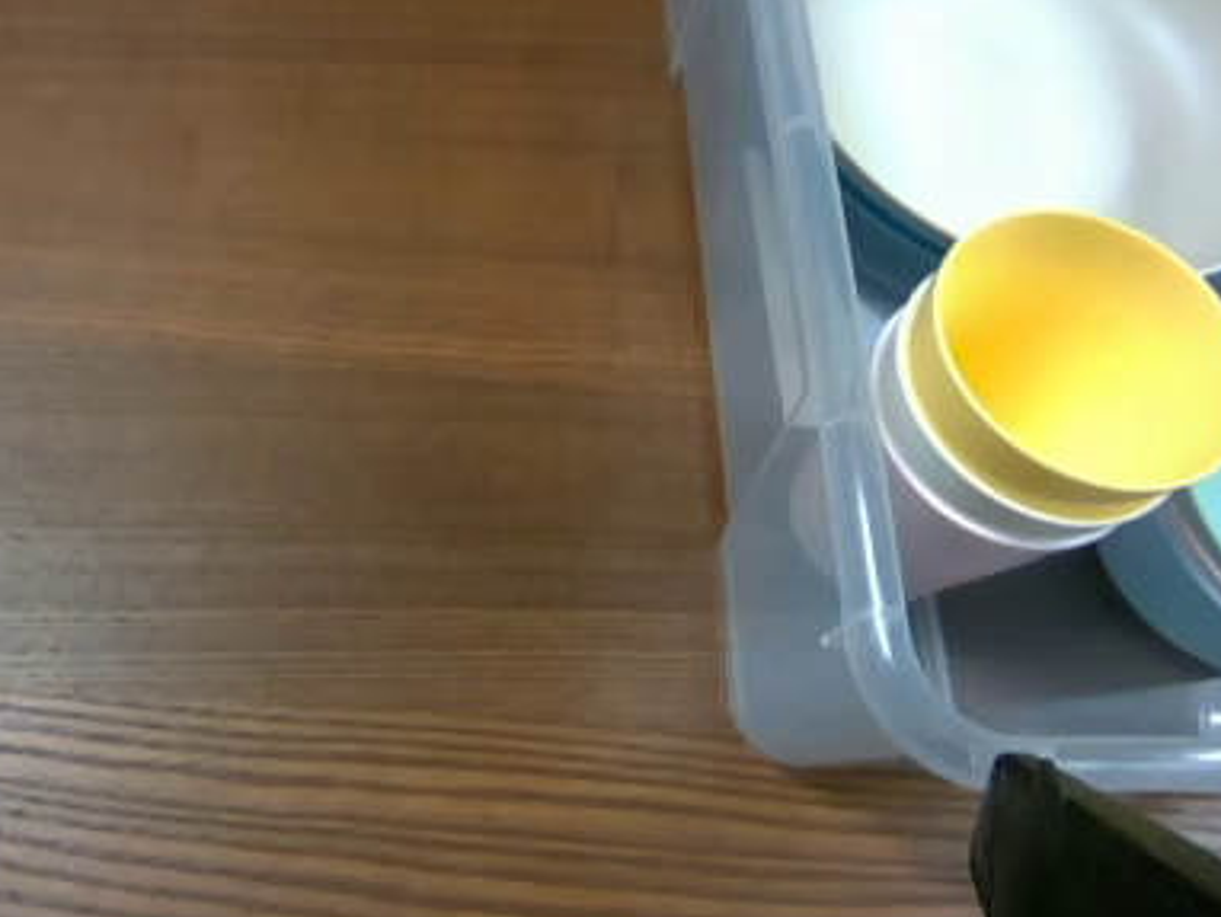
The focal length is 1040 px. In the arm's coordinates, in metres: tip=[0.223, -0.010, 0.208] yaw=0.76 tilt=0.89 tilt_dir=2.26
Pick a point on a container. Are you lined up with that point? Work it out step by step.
Container: pixel (1011, 662)
Where the gripper would land if lowered straight down: (415, 881)
Offset right in the picture ≈ 0.194 m
Offset up in the picture ≈ 0.067 m
Picture right, in the arm's axes = (cos(yaw), sin(yaw)) = (cos(0.76), sin(0.76)) = (0.725, 0.689)
Picture up, in the arm's axes = (-sin(yaw), cos(yaw)) = (-0.689, 0.725)
Move = offset right × picture right + offset up × picture up = 0.194 × (0.725, 0.689) + 0.067 × (-0.689, 0.725) = (0.094, 0.182) m
Goal = tip + move = (0.223, -0.010) + (0.094, 0.182) = (0.317, 0.172) m
Length of the move = √(0.094² + 0.182²) = 0.205 m
Lined up (within 0.02 m)? 0.205 ≥ 0.02, so no
